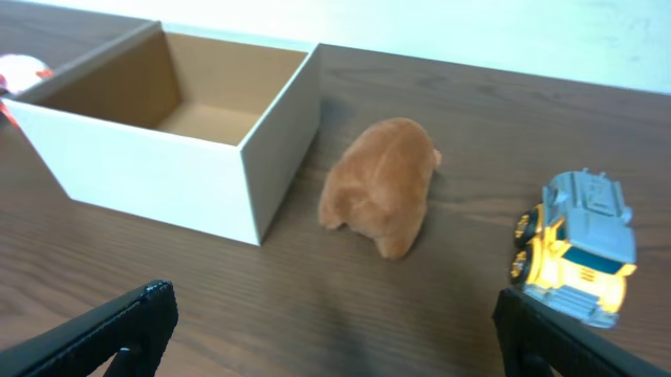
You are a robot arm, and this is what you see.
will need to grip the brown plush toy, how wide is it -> Roughly 0.074m.
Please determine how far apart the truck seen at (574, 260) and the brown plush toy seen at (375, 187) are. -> ~0.140m
